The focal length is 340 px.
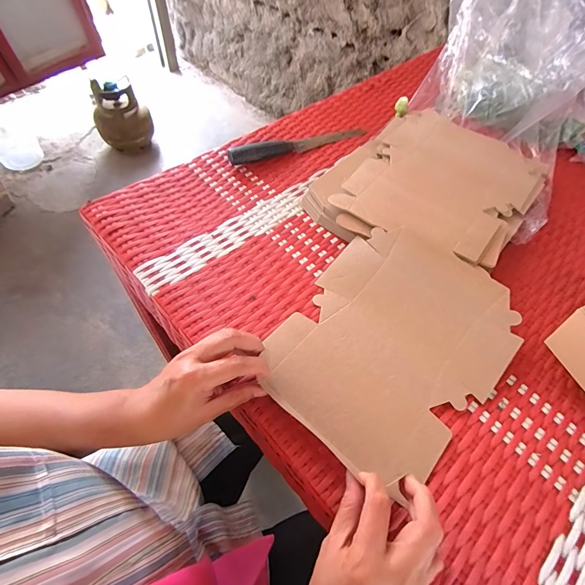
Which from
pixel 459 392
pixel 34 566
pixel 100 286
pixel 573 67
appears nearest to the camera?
pixel 34 566

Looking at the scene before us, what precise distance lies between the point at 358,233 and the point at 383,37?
1255mm

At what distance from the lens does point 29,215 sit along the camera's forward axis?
1388 mm

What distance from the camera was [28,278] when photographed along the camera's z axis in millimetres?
1261

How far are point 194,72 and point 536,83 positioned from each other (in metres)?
2.109

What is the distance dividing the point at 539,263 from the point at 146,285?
1.654 ft

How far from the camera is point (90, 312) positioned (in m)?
1.190

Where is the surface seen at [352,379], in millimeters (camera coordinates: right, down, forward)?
(62, 90, 354)

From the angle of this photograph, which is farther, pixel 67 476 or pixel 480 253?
pixel 480 253

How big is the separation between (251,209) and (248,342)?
234 millimetres

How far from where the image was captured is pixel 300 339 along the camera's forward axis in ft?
1.226

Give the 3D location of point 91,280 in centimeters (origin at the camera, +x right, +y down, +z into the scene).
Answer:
(-76.3, -4.6, 129.7)

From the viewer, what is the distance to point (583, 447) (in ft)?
1.088

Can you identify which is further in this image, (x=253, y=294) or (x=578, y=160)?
(x=578, y=160)

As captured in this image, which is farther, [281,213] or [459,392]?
[281,213]

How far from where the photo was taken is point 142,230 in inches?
17.53

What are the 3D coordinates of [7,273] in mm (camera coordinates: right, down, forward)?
(-1049, -71, 1259)

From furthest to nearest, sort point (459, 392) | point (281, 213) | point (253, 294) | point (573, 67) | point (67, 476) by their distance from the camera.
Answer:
point (573, 67) → point (281, 213) → point (253, 294) → point (459, 392) → point (67, 476)

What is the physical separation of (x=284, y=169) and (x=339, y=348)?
0.307 m

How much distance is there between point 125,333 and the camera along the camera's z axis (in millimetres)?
1177

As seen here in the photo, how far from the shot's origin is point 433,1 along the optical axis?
1.112 metres

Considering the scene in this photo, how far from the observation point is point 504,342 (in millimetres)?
366

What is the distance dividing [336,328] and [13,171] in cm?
181.4
